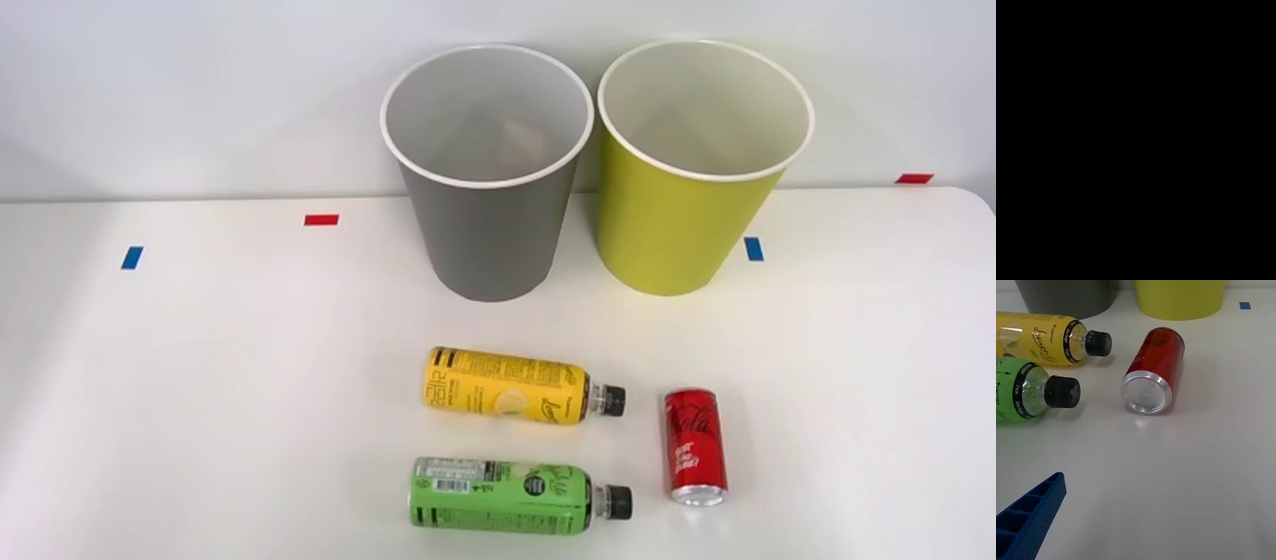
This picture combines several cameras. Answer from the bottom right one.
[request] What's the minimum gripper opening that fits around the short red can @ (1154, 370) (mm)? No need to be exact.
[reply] 50 mm.
